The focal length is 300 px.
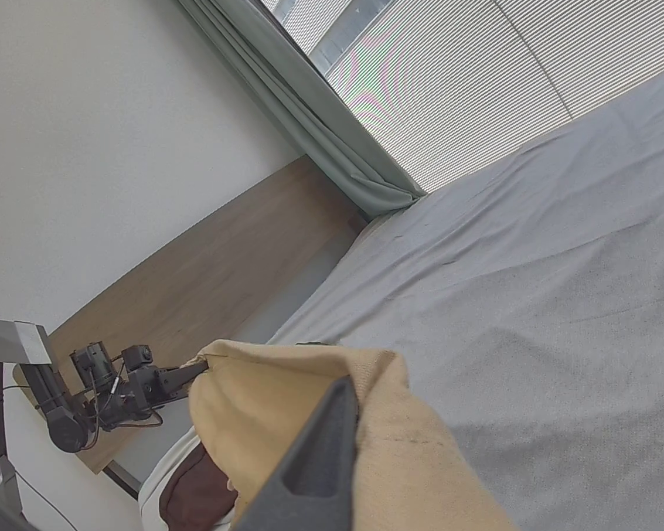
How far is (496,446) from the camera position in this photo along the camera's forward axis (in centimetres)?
25.9

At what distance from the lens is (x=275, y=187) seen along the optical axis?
4.325ft

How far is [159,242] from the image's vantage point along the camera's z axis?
1.032 meters

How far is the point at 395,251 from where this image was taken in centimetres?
93.2

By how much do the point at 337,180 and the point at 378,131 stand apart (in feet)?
0.966

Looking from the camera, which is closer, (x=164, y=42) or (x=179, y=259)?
(x=179, y=259)

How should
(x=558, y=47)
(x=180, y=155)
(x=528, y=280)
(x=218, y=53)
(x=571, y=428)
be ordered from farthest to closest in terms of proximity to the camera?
(x=218, y=53)
(x=180, y=155)
(x=558, y=47)
(x=528, y=280)
(x=571, y=428)

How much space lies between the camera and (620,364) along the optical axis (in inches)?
8.28

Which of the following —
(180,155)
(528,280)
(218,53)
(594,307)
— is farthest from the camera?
(218,53)

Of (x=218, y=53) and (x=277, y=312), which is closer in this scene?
(x=277, y=312)

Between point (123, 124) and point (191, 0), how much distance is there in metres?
0.825

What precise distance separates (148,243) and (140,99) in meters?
0.657

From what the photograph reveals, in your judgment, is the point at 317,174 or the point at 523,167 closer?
the point at 523,167

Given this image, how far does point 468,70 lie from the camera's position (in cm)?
91.7

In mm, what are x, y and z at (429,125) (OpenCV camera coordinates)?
(404, -579, 1140)

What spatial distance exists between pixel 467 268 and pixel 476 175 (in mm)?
601

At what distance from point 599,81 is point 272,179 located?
1.368m

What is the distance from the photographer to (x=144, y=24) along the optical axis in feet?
3.735

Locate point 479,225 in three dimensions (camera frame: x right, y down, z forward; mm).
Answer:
(350, -88, 669)

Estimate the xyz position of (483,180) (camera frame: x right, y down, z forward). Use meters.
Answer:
(0.499, -0.271, 0.900)

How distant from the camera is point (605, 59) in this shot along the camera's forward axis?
62.3 cm

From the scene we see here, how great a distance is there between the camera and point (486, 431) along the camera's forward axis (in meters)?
0.281

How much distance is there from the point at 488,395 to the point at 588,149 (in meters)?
0.627
